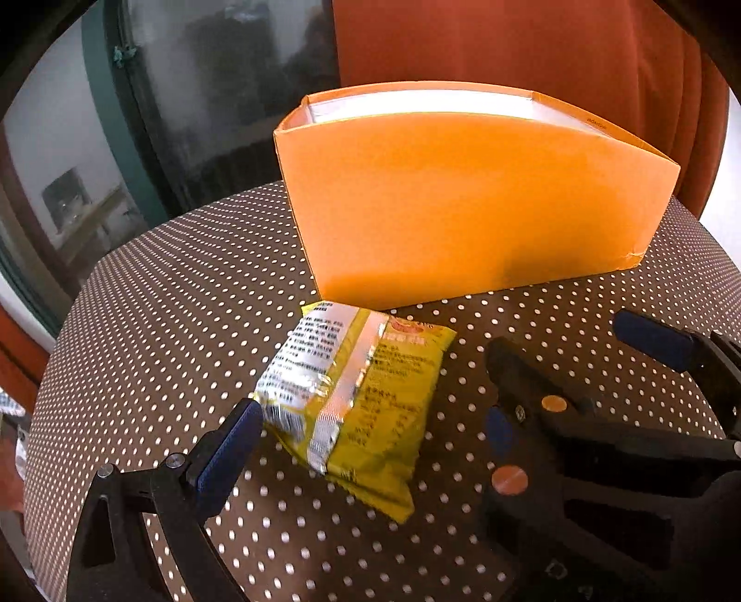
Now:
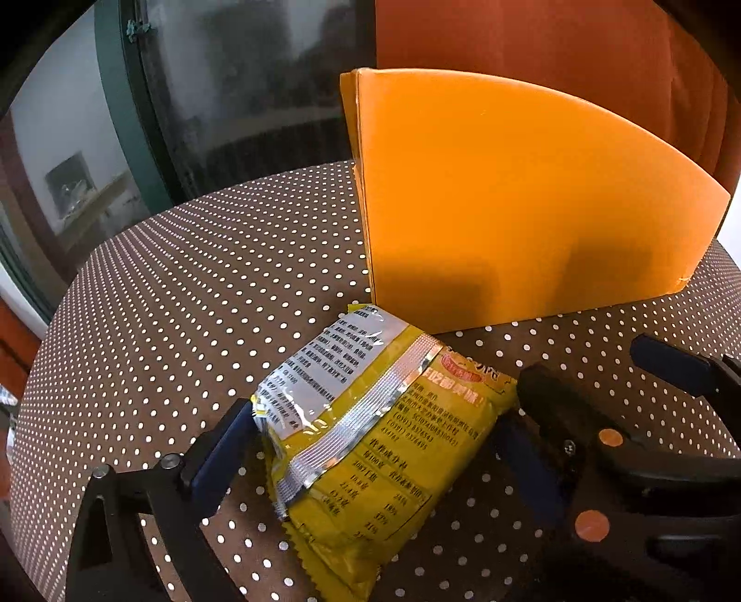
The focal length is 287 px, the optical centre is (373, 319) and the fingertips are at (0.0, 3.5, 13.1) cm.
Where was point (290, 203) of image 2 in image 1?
[275, 215]
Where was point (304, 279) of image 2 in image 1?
[286, 281]
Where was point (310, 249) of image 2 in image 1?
[290, 255]
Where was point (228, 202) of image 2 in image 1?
[217, 214]
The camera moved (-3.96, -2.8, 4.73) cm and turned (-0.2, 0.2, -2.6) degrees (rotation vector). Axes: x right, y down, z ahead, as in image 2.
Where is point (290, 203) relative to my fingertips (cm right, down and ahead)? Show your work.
Match in image 1: (275, 215)
Lens distortion: too large to triangulate
Depth by eye ≈ 21.2 cm
Right of the camera ≈ -6.7 cm
Down from the camera ≈ -9.3 cm
Offset = (right, down, depth) − fingertips = (-6.7, -9.3, 21.2) − (0.0, 3.5, 13.1) = (-6.7, -12.8, 8.1) cm
Is that point where the fingertips would close? no
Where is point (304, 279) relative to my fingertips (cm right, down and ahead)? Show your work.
Match in image 1: (286, 281)
Lens distortion: too large to triangulate
Depth by eye ≈ 15.1 cm
Right of the camera = (x − centre x) × depth ÷ focal length = (304 − 373) × 15.1 ÷ 287 = -3.6 cm
Down from the camera = (y − centre y) × depth ÷ focal length = (279 − 319) × 15.1 ÷ 287 = -2.1 cm
Offset = (right, down, depth) − fingertips = (-3.6, -2.1, 15.1) − (0.0, 3.5, 13.1) = (-3.6, -5.6, 2.0) cm
Is that point where the fingertips would close? no
